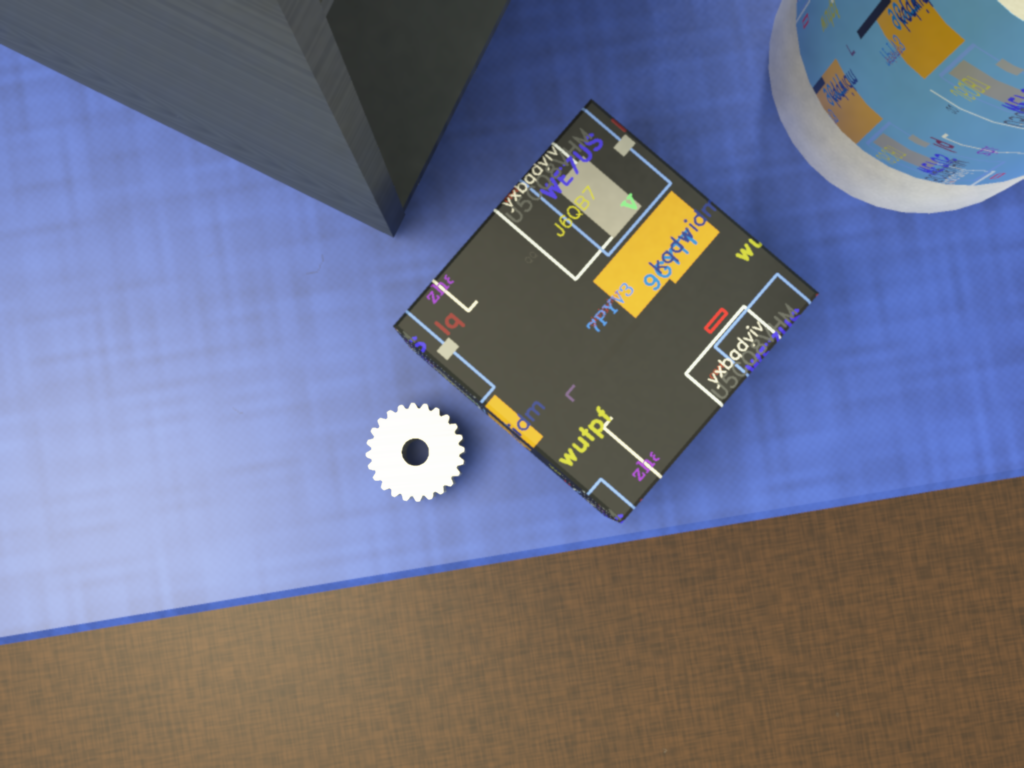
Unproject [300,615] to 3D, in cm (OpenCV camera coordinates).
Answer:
(-15.3, 16.8, 119.5)

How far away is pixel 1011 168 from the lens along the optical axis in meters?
0.351

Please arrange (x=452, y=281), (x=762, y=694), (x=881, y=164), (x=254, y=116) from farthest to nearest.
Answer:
(x=762, y=694)
(x=881, y=164)
(x=452, y=281)
(x=254, y=116)

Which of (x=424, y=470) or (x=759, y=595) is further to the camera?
(x=759, y=595)

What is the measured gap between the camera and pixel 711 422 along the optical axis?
0.407 meters

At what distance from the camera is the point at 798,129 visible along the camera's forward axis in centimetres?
39.9

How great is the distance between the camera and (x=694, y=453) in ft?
1.333

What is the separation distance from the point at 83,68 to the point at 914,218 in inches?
7.98

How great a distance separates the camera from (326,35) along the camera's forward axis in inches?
9.37

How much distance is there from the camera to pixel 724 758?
1.190 meters

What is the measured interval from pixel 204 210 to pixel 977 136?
0.188 meters

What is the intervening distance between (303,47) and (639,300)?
0.434 feet

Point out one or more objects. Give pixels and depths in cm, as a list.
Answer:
- box (604, 312): 34.5 cm

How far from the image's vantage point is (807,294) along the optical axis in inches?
13.58

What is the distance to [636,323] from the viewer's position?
344 mm

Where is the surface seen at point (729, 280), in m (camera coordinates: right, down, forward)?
(0.045, -0.022, 0.345)

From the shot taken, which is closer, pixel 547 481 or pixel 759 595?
pixel 547 481

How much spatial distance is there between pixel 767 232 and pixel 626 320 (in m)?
0.080
